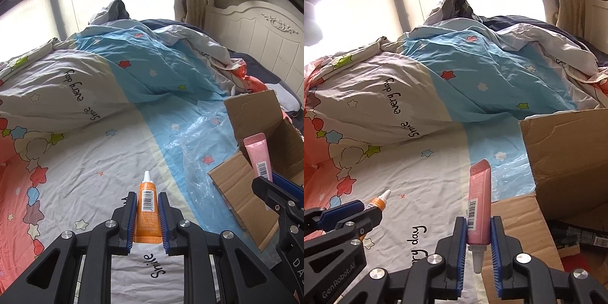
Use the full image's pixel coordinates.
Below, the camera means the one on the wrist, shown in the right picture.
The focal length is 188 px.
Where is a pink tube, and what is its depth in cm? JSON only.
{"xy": [478, 204], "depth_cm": 11.8}
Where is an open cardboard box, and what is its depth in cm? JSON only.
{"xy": [593, 161], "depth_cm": 21.6}
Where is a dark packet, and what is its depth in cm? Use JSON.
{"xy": [583, 235], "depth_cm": 27.7}
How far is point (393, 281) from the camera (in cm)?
6.4
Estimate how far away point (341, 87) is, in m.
0.426
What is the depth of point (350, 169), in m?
0.515
